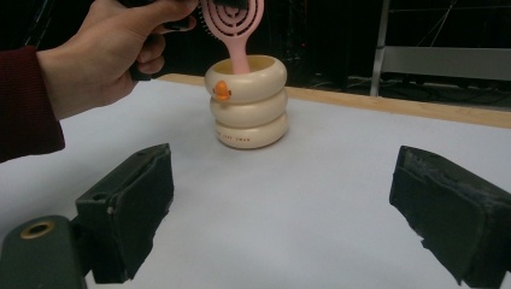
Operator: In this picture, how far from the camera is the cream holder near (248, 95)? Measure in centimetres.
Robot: Somewhere near 29.6 centimetres.
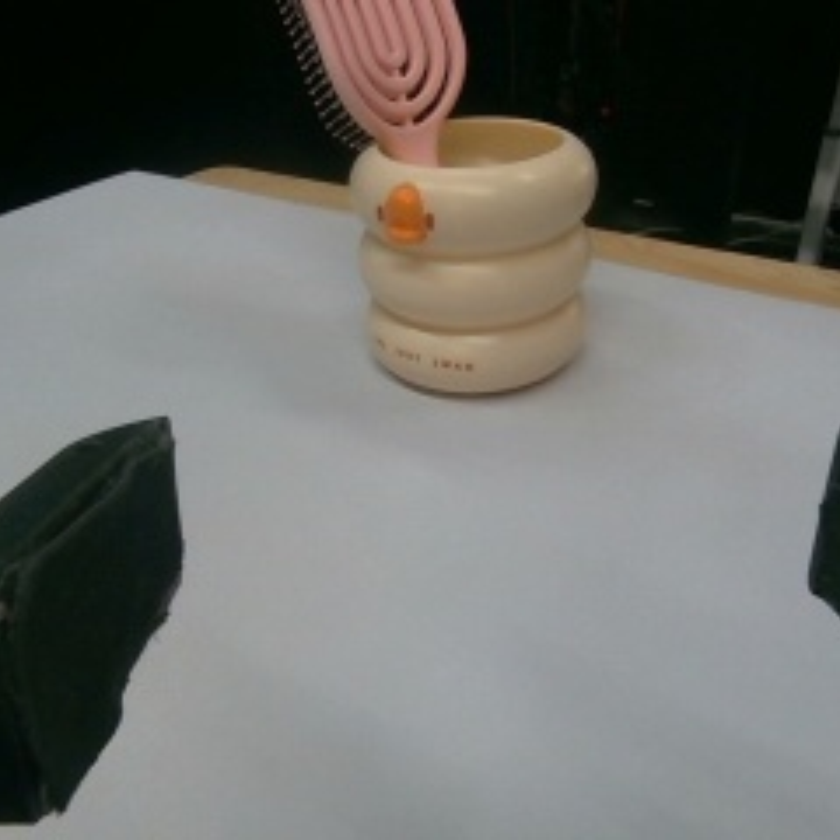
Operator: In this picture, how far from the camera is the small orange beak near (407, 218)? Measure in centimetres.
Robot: Somewhere near 28.6 centimetres.
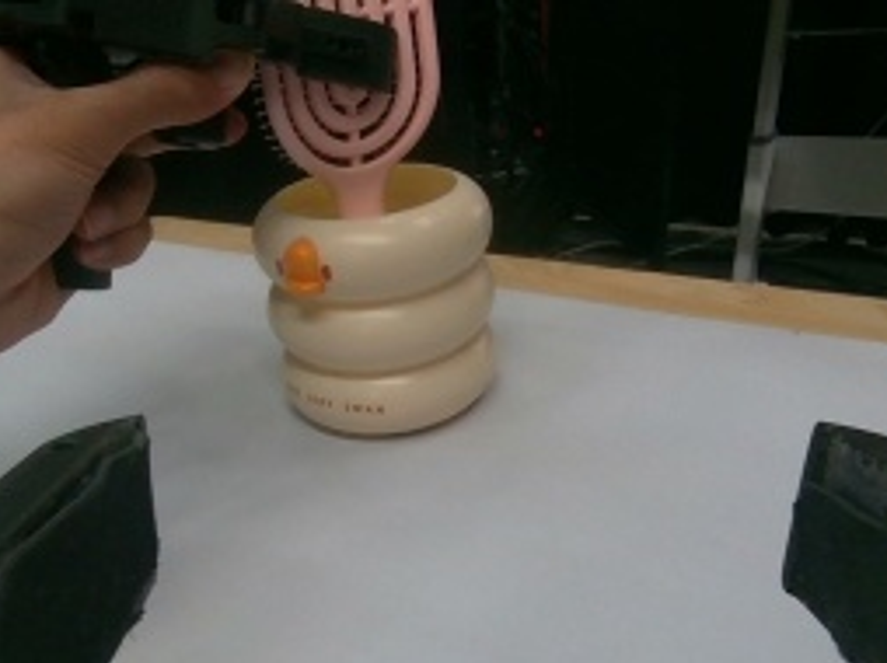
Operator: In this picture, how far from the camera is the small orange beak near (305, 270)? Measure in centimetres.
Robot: Somewhere near 29.3 centimetres.
